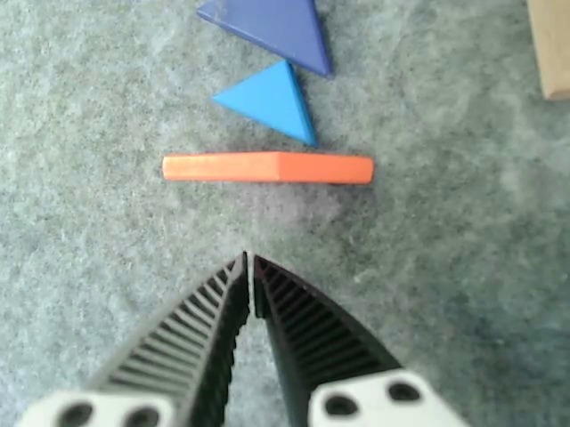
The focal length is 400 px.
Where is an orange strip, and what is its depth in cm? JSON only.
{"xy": [268, 168], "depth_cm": 13.7}
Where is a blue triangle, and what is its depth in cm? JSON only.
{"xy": [268, 99], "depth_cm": 16.6}
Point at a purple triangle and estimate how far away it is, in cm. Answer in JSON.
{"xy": [272, 21], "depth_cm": 16.6}
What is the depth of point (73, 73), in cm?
21.6
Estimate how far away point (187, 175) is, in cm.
15.6
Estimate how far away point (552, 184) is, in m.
0.137
